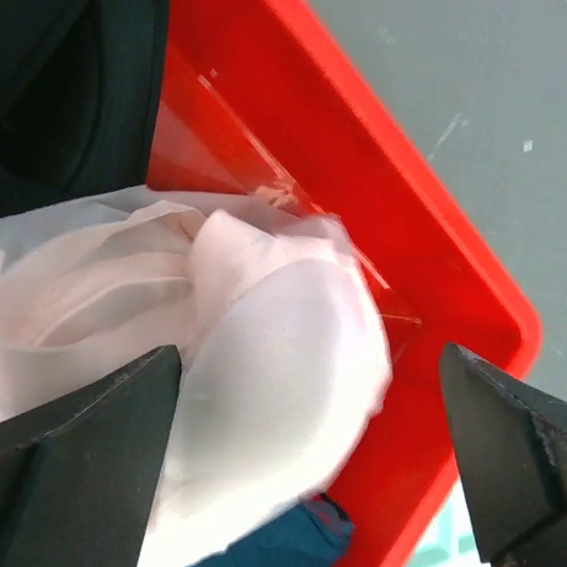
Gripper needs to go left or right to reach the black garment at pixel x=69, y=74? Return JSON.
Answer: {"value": "left"}
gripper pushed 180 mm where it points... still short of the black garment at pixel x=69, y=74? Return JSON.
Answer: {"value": false}
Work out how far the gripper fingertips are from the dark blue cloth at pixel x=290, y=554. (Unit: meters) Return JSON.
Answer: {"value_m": 0.118}
